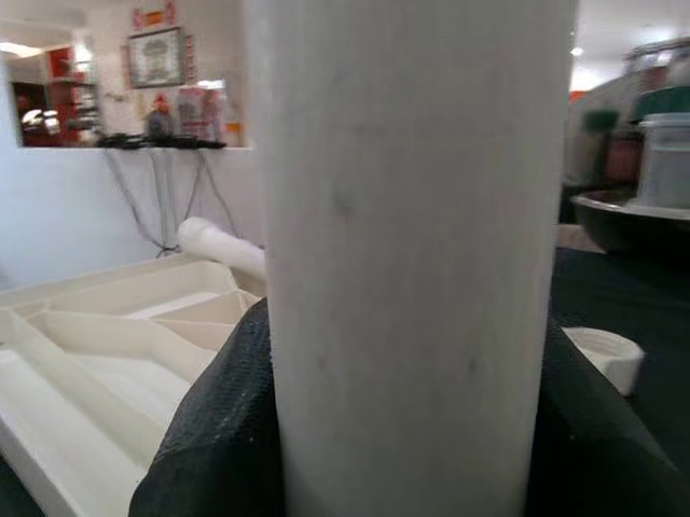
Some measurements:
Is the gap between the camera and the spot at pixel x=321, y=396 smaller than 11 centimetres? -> Yes.
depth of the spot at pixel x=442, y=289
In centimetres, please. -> That's 5.1 centimetres.
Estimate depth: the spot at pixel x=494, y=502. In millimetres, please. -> Looks like 57 millimetres.
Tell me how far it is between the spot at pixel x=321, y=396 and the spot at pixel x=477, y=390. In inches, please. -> I'd say 0.7 inches.
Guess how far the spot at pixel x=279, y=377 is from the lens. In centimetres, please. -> 5.8 centimetres or so.
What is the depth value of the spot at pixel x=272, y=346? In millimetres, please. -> Maybe 60 millimetres.
